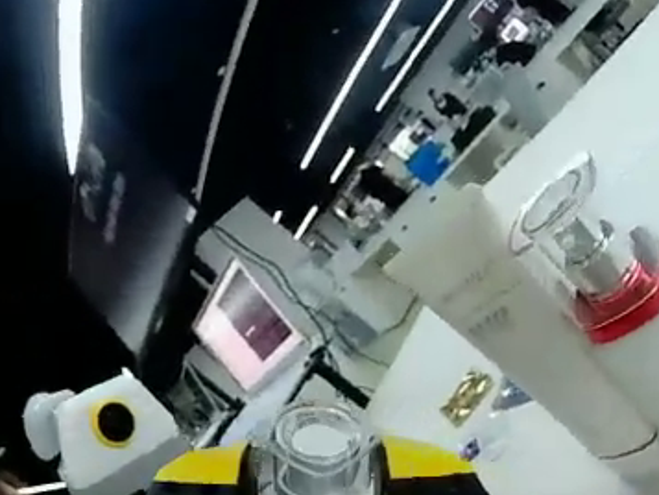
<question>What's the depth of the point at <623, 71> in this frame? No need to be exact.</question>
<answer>59 cm</answer>
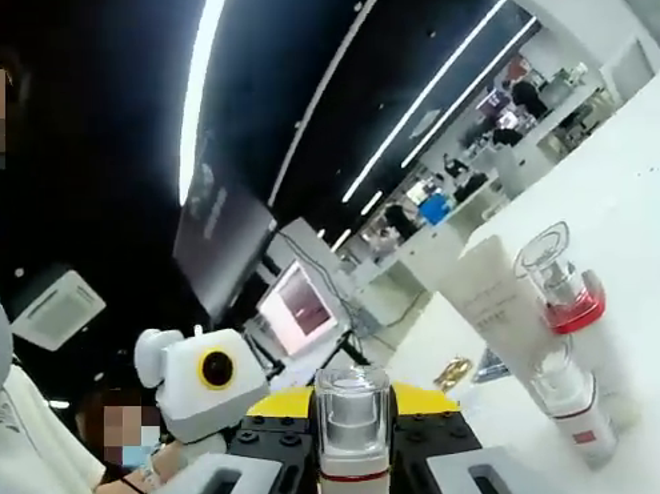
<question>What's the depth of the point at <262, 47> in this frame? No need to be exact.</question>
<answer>196 cm</answer>
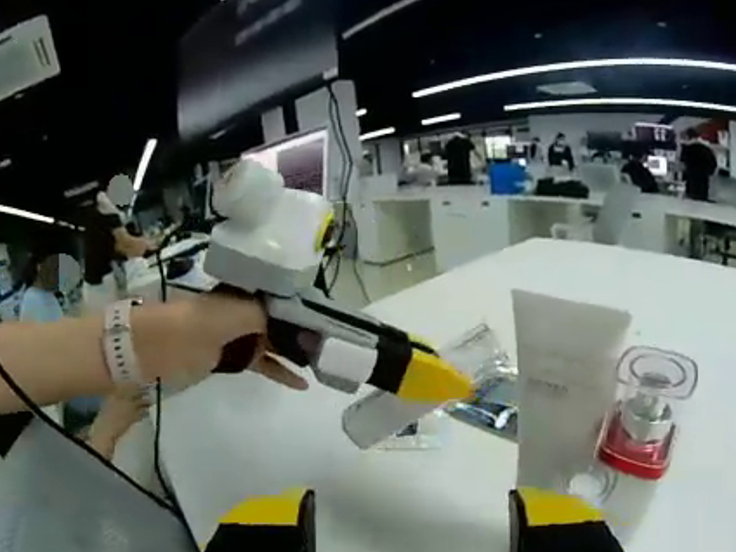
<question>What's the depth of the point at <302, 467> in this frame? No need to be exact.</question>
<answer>33 cm</answer>
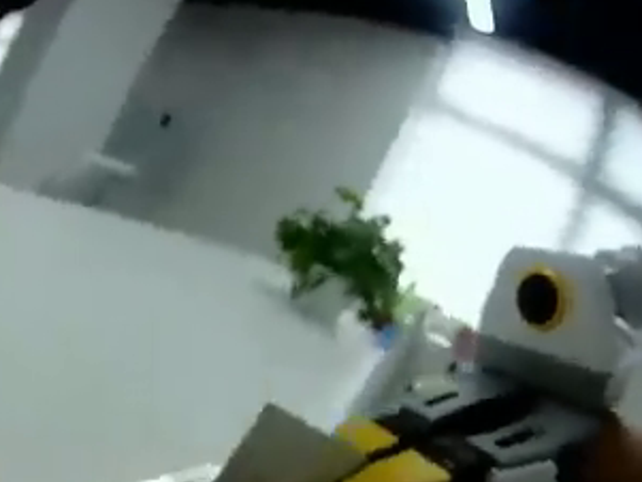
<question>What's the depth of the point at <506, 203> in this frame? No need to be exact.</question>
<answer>250 cm</answer>
